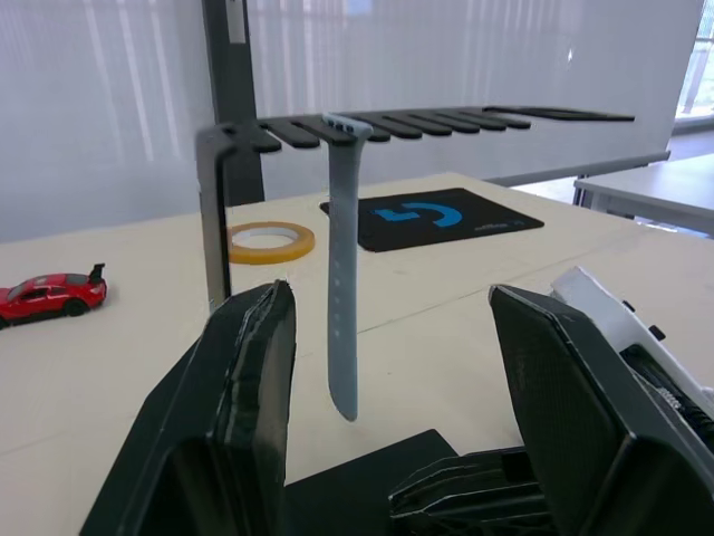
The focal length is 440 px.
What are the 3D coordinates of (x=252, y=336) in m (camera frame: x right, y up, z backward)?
(-0.016, -0.011, -0.068)

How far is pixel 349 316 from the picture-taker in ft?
0.47

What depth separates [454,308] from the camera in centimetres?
37.5

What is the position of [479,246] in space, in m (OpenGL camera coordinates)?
(0.146, 0.024, -0.513)

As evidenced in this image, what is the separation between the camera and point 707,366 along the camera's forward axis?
0.30 m

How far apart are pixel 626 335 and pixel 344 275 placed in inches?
3.39

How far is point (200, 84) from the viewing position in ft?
2.43

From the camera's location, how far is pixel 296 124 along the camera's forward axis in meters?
0.13

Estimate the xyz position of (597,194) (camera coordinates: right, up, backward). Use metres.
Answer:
(0.572, 0.170, -1.020)

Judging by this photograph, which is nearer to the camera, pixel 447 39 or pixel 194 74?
pixel 194 74

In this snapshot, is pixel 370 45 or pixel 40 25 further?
pixel 370 45

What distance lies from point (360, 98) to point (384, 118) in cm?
80.7

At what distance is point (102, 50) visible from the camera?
0.66 metres

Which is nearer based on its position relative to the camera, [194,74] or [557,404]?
[557,404]

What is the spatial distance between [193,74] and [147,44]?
0.08 m

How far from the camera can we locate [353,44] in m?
0.85

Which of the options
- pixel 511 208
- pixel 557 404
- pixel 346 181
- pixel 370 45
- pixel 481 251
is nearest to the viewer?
pixel 557 404

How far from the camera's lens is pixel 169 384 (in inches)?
2.48

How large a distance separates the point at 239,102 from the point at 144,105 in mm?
152

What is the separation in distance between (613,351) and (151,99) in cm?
79.8

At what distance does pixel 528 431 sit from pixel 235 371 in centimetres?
5.5

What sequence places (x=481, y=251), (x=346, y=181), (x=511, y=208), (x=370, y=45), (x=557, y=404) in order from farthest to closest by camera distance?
(x=370, y=45)
(x=511, y=208)
(x=481, y=251)
(x=346, y=181)
(x=557, y=404)

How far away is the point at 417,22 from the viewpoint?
0.90 m
